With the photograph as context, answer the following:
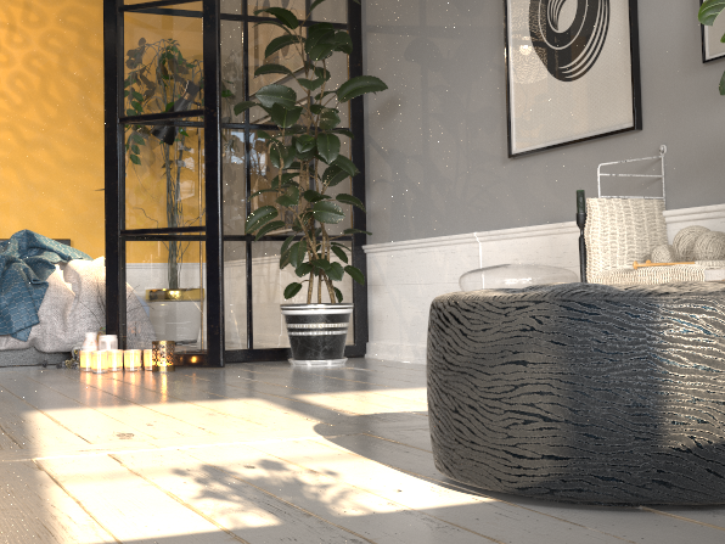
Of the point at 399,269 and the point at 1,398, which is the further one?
the point at 399,269

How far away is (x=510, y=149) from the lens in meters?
4.45

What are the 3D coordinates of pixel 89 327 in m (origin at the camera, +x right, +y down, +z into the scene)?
(-1.40, 0.29, 5.49)

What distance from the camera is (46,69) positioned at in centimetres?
770

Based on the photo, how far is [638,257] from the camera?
12.4 ft

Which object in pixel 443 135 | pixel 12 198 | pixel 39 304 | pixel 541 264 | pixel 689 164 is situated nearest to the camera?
pixel 689 164

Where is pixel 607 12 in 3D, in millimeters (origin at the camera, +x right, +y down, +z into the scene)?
(880, -932, 3867)

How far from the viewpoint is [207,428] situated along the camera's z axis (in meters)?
2.79

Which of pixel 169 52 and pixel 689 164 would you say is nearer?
pixel 689 164

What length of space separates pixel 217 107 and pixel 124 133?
53cm

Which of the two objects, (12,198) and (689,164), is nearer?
(689,164)

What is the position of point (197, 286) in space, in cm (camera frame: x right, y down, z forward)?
(-78, 7, 505)

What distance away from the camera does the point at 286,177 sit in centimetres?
519

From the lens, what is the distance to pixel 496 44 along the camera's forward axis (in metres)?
4.58

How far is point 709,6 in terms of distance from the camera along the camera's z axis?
2.80 meters

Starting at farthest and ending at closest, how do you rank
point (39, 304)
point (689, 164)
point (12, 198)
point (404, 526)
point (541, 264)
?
1. point (12, 198)
2. point (39, 304)
3. point (541, 264)
4. point (689, 164)
5. point (404, 526)

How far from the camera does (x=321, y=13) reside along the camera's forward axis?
574 centimetres

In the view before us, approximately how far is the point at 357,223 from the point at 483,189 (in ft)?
3.99

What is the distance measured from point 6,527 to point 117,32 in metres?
3.97

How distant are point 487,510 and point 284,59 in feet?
13.9

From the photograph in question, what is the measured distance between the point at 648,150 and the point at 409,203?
1788mm

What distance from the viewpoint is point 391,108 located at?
5.51m

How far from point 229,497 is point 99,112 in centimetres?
644
